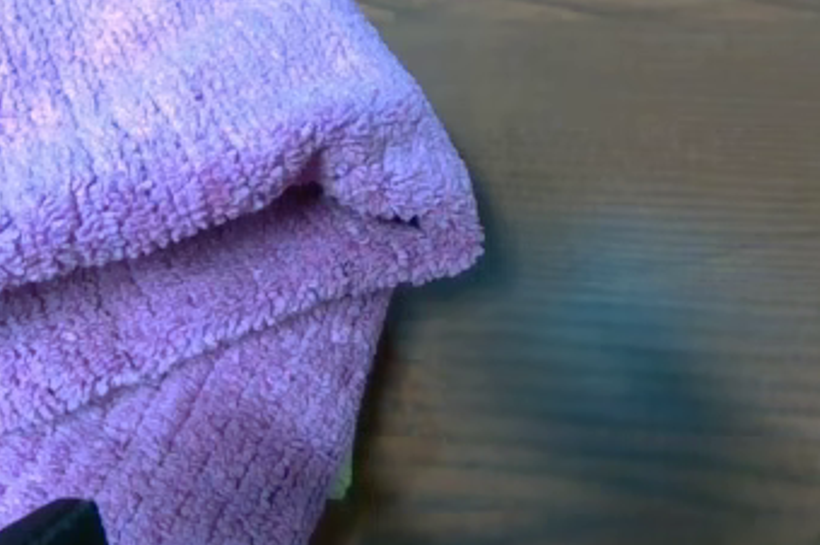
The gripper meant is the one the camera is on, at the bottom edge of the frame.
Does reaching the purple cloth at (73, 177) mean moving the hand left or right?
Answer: Left.
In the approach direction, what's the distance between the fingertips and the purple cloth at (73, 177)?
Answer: Approximately 6.9 cm.
